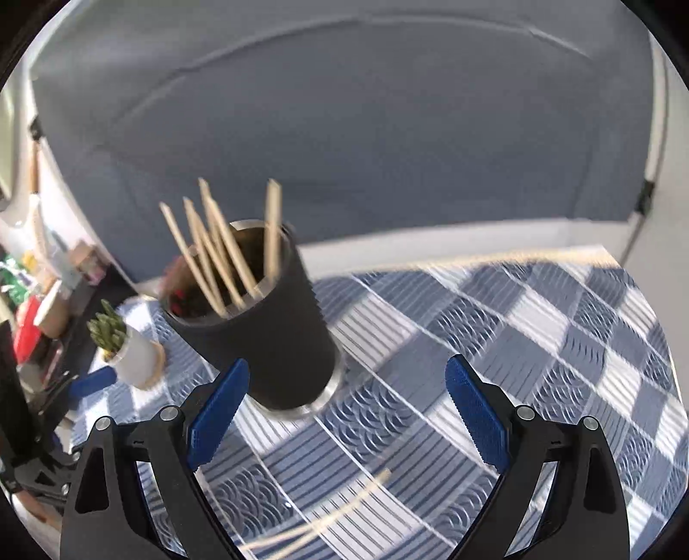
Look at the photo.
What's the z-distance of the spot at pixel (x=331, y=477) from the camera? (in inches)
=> I'd estimate 7.7 in.
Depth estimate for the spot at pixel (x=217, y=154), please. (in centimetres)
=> It's 28.8 cm away.
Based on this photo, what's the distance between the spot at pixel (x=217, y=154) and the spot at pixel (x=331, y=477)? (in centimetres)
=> The distance is about 39.1 cm.
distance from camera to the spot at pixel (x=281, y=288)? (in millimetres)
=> Roughly 150 mm from the viewpoint.
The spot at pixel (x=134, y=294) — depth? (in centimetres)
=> Close to 48.4 cm.
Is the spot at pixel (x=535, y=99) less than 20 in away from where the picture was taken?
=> yep
